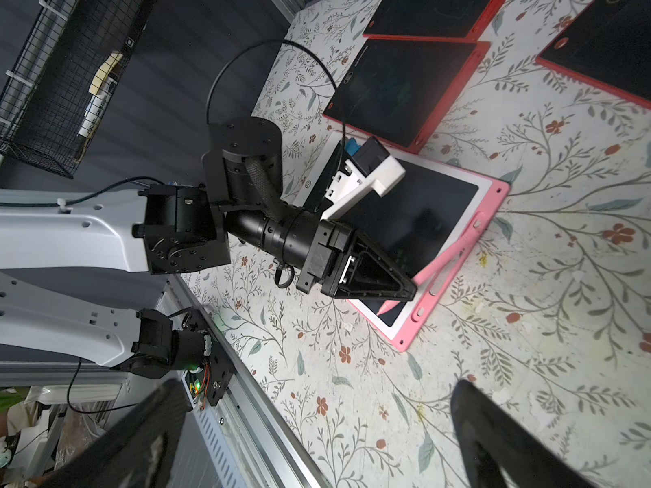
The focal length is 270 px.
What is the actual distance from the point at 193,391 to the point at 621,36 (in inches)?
26.98

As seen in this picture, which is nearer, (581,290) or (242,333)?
(581,290)

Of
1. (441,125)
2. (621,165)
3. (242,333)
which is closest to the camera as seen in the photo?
(621,165)

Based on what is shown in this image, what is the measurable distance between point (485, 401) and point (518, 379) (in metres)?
0.189

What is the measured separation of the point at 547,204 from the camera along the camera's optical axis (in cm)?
24.5

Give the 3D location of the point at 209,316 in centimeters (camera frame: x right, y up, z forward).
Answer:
(-23.3, -13.5, 54.2)

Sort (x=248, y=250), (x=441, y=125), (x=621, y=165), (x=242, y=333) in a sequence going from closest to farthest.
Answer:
(x=621, y=165), (x=441, y=125), (x=242, y=333), (x=248, y=250)

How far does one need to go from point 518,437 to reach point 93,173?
75.5 cm

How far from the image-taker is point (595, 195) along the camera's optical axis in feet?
0.742

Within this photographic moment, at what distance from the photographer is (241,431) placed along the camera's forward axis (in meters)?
0.398

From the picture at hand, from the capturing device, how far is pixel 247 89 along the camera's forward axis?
2.321ft

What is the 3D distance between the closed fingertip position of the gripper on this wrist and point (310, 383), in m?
0.277

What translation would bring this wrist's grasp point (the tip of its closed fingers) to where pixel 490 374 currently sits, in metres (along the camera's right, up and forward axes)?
(0.141, -0.054, 0.140)

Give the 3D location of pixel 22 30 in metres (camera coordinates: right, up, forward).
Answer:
(-0.508, 0.335, 0.439)

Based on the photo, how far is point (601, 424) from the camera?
0.191 m

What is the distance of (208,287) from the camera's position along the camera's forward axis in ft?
1.898

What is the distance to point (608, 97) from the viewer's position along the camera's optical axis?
0.784ft

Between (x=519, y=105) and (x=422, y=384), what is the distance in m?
0.279

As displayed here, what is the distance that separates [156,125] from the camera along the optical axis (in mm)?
607

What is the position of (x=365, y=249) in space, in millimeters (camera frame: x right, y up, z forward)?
(36, -5, 249)

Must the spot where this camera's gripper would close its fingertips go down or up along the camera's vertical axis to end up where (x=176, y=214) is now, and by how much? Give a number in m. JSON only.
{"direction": "up", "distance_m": 0.075}

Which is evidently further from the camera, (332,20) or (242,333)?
(332,20)

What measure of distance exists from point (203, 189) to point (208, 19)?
0.560 metres

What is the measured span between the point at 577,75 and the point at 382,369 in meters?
0.322

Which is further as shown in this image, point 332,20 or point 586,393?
point 332,20

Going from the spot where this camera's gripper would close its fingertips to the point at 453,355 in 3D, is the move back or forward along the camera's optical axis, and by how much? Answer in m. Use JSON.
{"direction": "forward", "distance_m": 0.161}

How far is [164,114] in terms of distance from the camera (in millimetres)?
612
